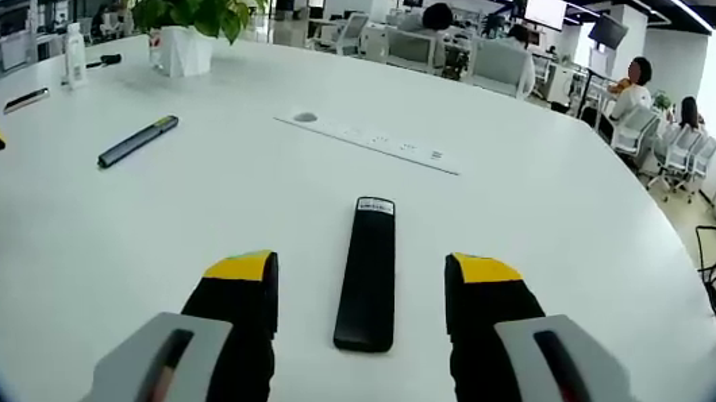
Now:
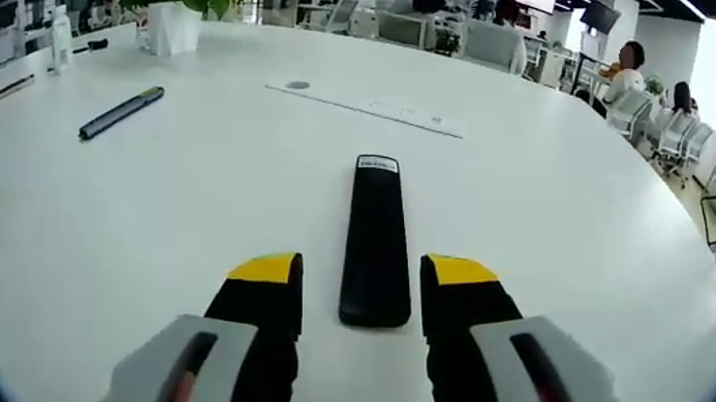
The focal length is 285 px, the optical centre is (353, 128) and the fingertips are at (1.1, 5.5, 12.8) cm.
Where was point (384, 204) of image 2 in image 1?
[379, 244]
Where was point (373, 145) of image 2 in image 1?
[372, 184]
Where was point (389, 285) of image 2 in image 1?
[377, 318]
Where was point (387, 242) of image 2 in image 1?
[380, 276]
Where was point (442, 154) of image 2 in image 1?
[440, 191]
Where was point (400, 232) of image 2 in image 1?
[390, 272]
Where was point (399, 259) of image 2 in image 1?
[388, 294]
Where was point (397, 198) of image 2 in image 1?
[391, 240]
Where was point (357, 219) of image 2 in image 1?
[354, 258]
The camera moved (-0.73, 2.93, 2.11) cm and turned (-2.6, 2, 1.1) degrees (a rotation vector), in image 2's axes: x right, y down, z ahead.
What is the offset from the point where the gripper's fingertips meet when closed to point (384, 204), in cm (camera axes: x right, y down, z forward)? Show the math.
In image 1: (379, 244)
Lens distortion: too large to triangulate
Depth ≈ 19.4 cm
Right of the camera = (x − centre x) × depth ÷ focal length = (384 − 353) × 19.4 ÷ 285 = 2.1 cm
Down from the camera = (y − centre y) × depth ÷ focal length = (204 − 128) × 19.4 ÷ 285 = 5.2 cm
From the fingertips = (right, down, depth) − fingertips = (2.1, 5.2, 19.4) − (1.1, 5.5, 12.8) = (1.0, -0.3, 6.6) cm
Would closing now pinch that exact spot? no
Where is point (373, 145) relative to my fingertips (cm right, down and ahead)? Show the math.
In image 1: (372, 184)
Lens distortion: small
With the camera's turn undone = (372, 184) rotated by (2.6, -2, -1.1) degrees = (363, 170)
Shift in y = 170 − 145 = 25 px
Pixels from centre = 170 − 128 = 42 px
Depth = (focal length × move down − pixels from centre × move ahead) ÷ shift = (285 × 2.93 − 42 × 2.11) ÷ 25 = (835.05 − 88.62) ÷ 25 = 746.43 ÷ 25 = 29.9 cm
Right of the camera = (x − centre x) × depth ÷ focal length = (373 − 353) × 29.9 ÷ 285 = 2.1 cm
Down from the camera = (y − centre y) × depth ÷ focal length = (145 − 128) × 29.9 ÷ 285 = 1.8 cm
From the fingertips = (right, down, depth) − fingertips = (2.1, 1.8, 29.9) − (1.1, 5.5, 12.8) = (1.0, -3.7, 17.1) cm
Would closing now pinch that exact spot? no
